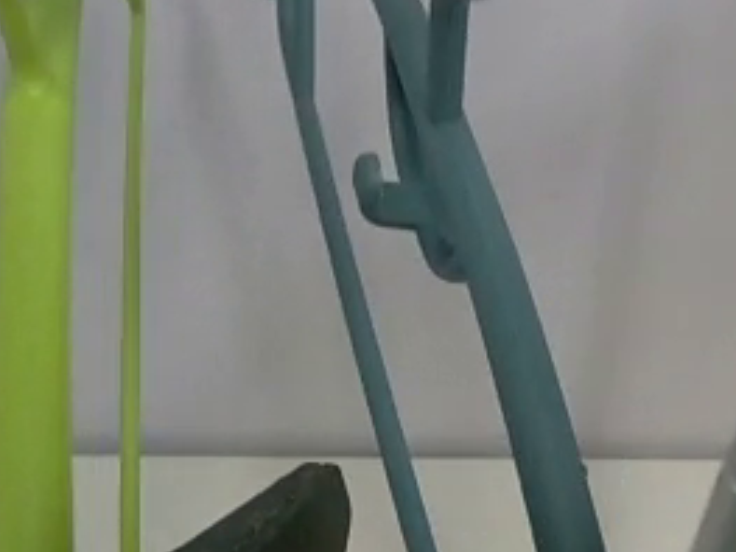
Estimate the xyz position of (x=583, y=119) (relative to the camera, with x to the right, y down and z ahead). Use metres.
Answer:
(0.104, -0.076, 0.523)

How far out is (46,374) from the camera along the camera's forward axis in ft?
0.56

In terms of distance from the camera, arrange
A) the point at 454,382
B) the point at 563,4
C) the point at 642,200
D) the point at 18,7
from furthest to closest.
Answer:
the point at 454,382 → the point at 642,200 → the point at 563,4 → the point at 18,7

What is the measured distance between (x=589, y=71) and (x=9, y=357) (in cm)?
38.1

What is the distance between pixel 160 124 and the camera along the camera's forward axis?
539 mm

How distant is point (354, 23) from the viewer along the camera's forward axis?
19.52 inches

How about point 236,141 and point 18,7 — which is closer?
point 18,7

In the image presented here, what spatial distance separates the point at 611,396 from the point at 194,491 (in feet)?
0.88

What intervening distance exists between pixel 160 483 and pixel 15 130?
0.54 metres

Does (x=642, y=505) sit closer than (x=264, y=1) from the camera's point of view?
No

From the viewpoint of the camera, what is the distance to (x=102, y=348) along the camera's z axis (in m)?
0.66

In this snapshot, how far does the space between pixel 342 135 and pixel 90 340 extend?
0.21 meters

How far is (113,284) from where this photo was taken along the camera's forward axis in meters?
0.62

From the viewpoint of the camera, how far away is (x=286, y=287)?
0.61m

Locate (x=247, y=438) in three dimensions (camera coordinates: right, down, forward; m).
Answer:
(-0.074, 0.103, 0.718)

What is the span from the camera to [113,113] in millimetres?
532

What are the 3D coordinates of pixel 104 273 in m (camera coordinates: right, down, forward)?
(-0.135, -0.001, 0.612)

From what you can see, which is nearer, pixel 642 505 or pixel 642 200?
pixel 642 200

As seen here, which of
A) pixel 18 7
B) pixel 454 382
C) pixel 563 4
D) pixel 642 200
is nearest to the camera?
pixel 18 7

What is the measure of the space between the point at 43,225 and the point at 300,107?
339mm

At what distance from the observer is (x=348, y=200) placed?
567 millimetres

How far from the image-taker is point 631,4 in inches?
18.76

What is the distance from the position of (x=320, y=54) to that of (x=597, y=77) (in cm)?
12.6
